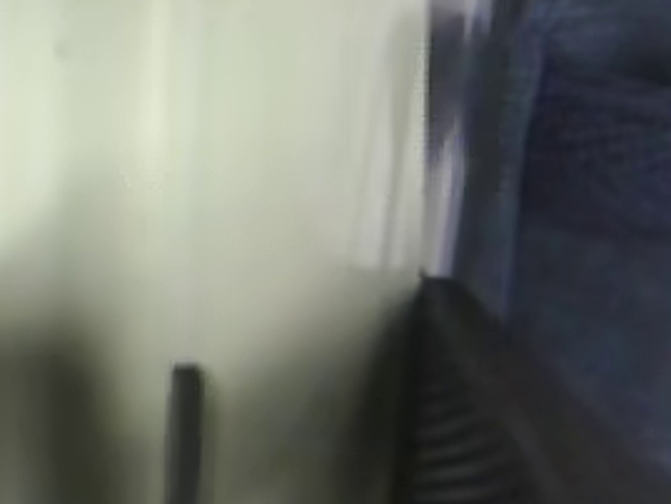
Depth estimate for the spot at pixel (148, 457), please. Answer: 0.099 m.
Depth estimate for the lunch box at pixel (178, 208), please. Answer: 0.092 m.
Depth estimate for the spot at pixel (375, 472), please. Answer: 0.116 m.
